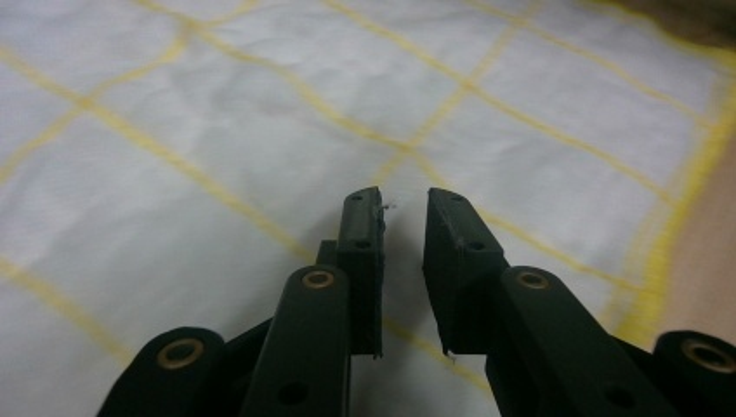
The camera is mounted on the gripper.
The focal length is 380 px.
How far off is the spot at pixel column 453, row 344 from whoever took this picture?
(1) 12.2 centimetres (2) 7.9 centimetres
2
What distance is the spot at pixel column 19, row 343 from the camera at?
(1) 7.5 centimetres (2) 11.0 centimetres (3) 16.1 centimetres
2
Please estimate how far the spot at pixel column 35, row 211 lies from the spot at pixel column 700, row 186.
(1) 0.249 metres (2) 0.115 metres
1
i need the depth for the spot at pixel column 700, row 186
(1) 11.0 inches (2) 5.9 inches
2
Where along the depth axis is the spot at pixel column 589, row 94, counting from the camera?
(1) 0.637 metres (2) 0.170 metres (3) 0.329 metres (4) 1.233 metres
2
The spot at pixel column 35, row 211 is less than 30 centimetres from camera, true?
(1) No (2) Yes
2
